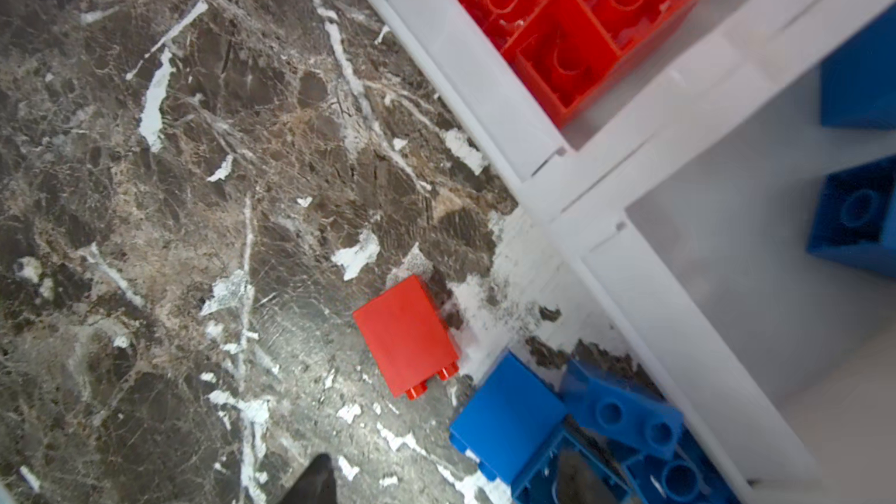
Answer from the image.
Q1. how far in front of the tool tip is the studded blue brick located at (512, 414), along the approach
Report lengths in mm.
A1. 51 millimeters

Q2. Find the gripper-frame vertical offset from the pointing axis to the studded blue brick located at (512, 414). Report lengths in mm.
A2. 38 millimeters down

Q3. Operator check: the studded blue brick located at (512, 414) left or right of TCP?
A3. Right

